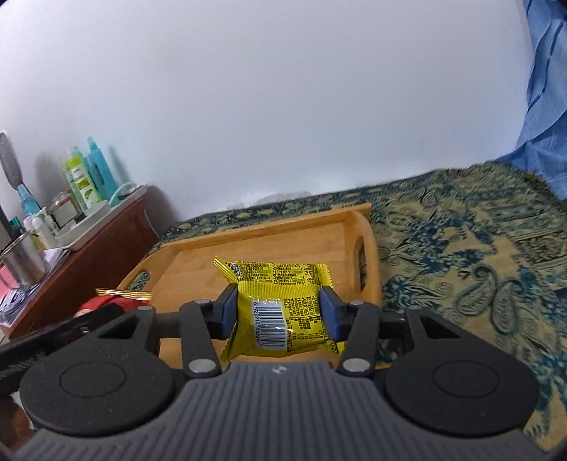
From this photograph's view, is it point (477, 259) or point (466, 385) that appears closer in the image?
point (466, 385)

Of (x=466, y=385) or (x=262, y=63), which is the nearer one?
(x=466, y=385)

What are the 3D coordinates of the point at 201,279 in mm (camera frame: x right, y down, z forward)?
(-113, 75, 361)

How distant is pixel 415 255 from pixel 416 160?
0.319 meters

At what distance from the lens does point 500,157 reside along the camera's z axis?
16.68 inches

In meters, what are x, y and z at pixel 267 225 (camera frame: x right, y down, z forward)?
(-0.022, -0.002, 0.405)

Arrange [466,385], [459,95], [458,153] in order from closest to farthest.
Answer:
[466,385] → [459,95] → [458,153]

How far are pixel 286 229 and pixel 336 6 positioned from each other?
1.442 feet

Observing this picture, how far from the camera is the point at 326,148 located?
53.5 cm

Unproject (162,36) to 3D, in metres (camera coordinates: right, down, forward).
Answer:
(-0.274, -0.439, 0.448)

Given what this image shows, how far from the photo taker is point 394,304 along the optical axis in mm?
230

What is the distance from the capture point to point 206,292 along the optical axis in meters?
0.333

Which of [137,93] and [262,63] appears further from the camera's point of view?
[137,93]

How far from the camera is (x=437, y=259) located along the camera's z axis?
0.839ft

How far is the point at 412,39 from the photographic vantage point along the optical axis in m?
0.372

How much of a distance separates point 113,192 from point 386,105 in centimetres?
72.1

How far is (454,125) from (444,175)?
12.9 cm

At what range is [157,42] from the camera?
0.457m

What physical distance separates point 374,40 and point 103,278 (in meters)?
0.733

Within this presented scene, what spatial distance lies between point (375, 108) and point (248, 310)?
48.6cm

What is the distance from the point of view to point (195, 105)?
0.533 metres

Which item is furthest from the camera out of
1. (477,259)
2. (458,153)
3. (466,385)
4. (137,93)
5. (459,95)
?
(137,93)

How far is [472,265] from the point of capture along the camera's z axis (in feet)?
0.745
